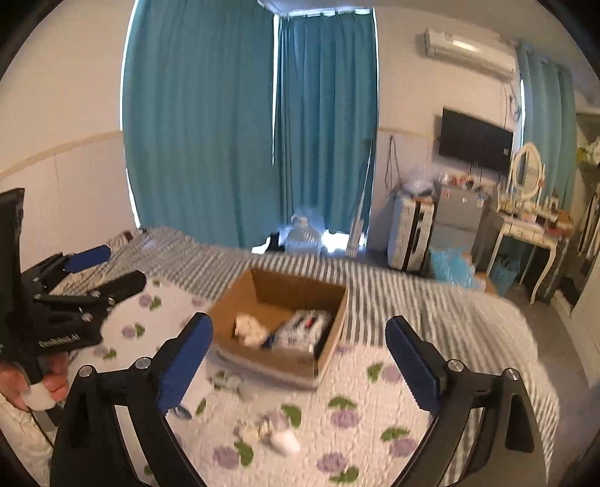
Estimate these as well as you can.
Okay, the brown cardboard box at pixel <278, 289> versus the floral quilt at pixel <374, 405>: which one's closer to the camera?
The floral quilt.
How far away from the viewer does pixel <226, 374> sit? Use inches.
Approx. 14.5 in.
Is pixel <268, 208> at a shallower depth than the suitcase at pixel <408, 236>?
No.
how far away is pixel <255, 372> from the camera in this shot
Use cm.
Approx. 37.8 cm.
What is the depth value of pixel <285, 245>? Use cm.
Approx. 169.3 cm.
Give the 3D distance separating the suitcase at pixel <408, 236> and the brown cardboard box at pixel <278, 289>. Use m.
Approx. 1.415 m.
